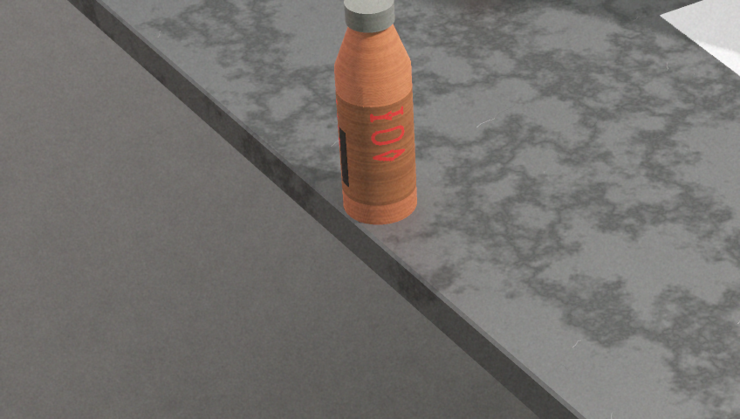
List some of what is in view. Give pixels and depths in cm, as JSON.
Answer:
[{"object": "bottle", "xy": [375, 116], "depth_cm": 127.3}]

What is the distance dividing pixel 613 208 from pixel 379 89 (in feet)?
0.578

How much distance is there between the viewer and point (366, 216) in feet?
4.329

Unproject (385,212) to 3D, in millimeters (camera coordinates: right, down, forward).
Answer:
(10, 2, 1316)

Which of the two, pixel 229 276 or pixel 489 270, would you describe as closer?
pixel 489 270

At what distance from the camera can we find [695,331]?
4.012ft

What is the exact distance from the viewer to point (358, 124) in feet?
4.196

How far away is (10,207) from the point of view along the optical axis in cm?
252.8

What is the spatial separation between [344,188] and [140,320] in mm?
1054

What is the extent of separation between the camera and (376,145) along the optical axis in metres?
1.286

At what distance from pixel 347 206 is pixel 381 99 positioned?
3.61 inches

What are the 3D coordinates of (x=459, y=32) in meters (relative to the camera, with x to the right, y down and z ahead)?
(0.064, -0.127, 1.503)

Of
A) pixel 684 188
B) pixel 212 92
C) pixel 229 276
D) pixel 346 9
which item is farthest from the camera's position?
pixel 229 276

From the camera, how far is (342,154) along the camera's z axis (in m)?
1.306

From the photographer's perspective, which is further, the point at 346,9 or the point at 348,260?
the point at 348,260

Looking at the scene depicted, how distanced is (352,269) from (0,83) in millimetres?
631

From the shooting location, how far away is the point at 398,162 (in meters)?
1.298

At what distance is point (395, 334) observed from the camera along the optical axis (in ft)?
7.543
